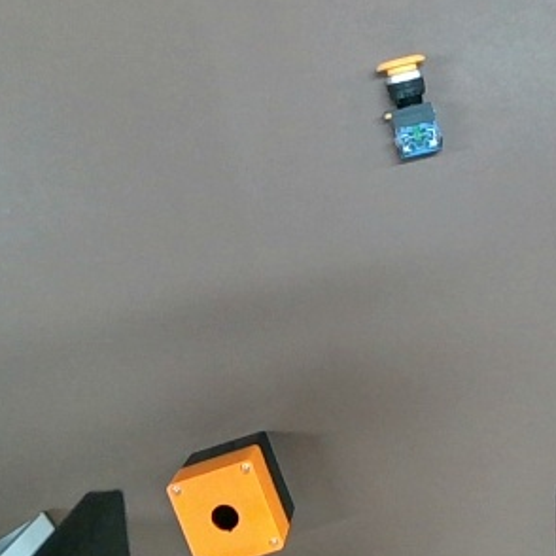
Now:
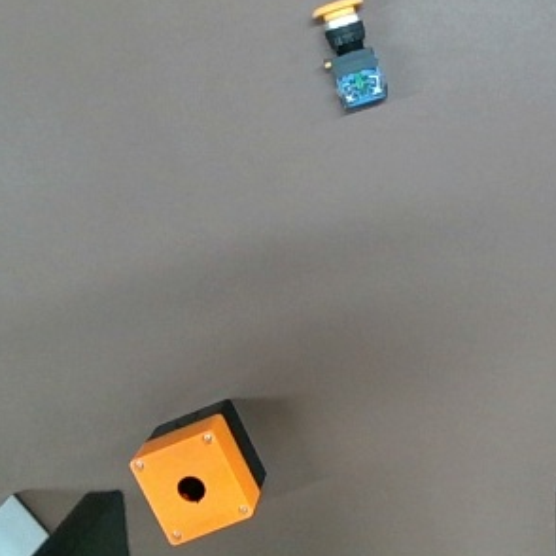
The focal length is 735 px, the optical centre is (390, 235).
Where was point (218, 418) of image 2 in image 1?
[255, 449]
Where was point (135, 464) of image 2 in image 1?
[172, 489]
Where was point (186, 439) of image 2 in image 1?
[223, 468]
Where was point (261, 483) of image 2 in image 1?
[291, 516]
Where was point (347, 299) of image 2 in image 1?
[387, 341]
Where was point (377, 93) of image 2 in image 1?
[432, 146]
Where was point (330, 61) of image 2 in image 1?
[389, 112]
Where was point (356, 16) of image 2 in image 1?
[417, 72]
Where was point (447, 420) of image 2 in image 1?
[476, 466]
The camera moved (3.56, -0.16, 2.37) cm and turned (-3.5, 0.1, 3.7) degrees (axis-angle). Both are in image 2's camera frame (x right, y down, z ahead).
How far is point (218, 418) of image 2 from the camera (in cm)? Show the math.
Same point in image 1: (255, 449)
Lens distortion: small
With the camera's turn undone = (255, 449) rotated by (3.5, -0.1, -3.7) degrees = (268, 409)
Shift in x = 268 − 218 = 50 px
Pixels from centre = 268 − 390 = -122 px
Depth = (focal length × move right − pixels from centre × move ahead) ÷ shift = (735 × 3.56 − (-122) × 2.37) ÷ 50 = (2616.6 − (-289.14)) ÷ 50 = 2905.74 ÷ 50 = 58.1 cm
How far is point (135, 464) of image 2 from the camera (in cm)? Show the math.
Same point in image 1: (172, 489)
Lens distortion: small
With the camera's turn undone = (172, 489) rotated by (3.5, -0.1, -3.7) degrees = (190, 453)
Shift in x = 190 − 135 = 55 px
Pixels from centre = 190 − 390 = -200 px
Depth = (focal length × move right − pixels from centre × move ahead) ÷ shift = (735 × 3.56 − (-200) × 2.37) ÷ 55 = (2616.6 − (-474)) ÷ 55 = 3090.6 ÷ 55 = 56.2 cm
